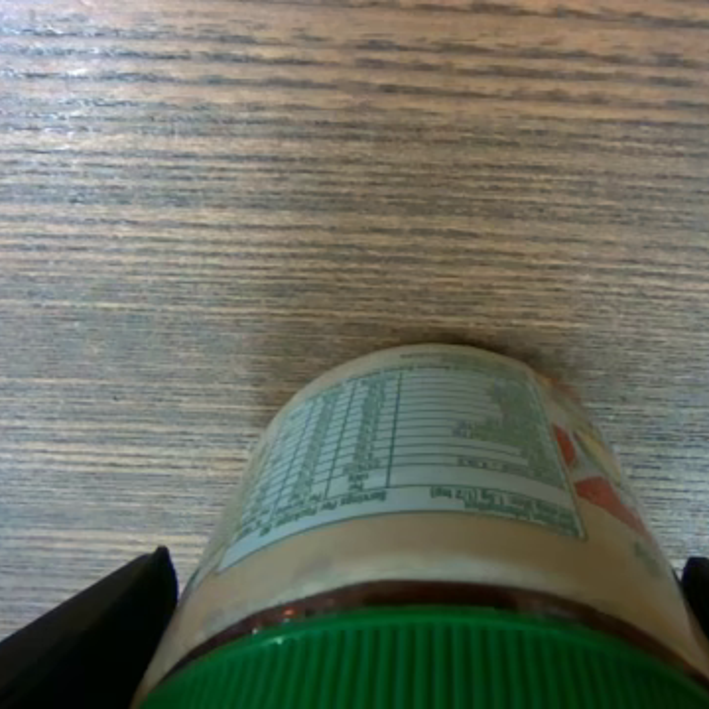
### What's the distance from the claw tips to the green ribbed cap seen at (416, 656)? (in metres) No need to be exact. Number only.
0.04

